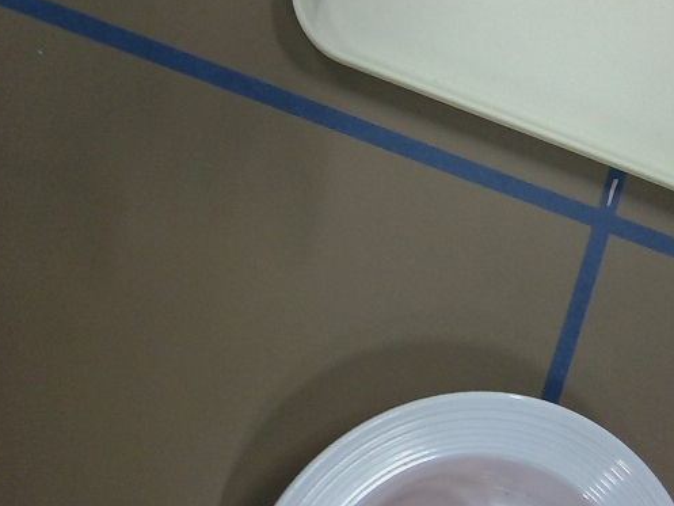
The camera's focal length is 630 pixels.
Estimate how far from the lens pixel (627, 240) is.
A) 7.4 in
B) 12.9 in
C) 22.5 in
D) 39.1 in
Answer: B
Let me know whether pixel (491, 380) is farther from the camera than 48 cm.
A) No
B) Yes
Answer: A
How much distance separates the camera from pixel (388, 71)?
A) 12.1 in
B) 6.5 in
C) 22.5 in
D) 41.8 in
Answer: A
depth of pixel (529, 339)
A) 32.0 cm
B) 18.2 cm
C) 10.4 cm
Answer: A
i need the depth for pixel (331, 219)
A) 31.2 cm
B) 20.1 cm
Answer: A
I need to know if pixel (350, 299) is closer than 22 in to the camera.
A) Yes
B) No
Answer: A
